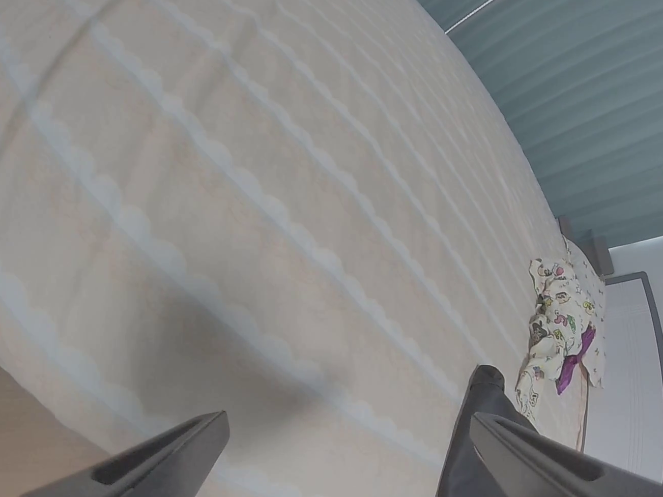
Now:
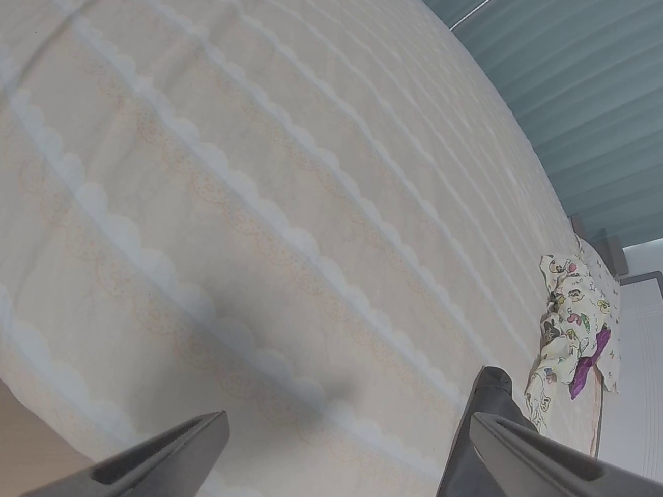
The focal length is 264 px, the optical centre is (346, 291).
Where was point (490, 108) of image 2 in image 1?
[485, 114]
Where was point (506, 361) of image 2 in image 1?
[498, 360]
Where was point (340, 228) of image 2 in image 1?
[359, 247]
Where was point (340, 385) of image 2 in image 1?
[362, 388]
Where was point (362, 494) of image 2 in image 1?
[380, 482]
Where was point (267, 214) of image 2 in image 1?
[298, 237]
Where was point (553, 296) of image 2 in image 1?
[541, 298]
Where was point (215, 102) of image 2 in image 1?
[243, 124]
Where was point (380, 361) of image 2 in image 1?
[394, 365]
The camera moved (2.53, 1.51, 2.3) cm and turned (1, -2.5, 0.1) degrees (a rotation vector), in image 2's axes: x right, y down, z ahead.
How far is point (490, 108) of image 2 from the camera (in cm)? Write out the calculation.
In image 1: (485, 114)
Lens distortion: too large to triangulate
Depth by eye ≈ 62.9 cm
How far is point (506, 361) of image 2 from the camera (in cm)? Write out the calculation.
In image 1: (498, 360)
Lens distortion: too large to triangulate
Depth by eye ≈ 32.8 cm
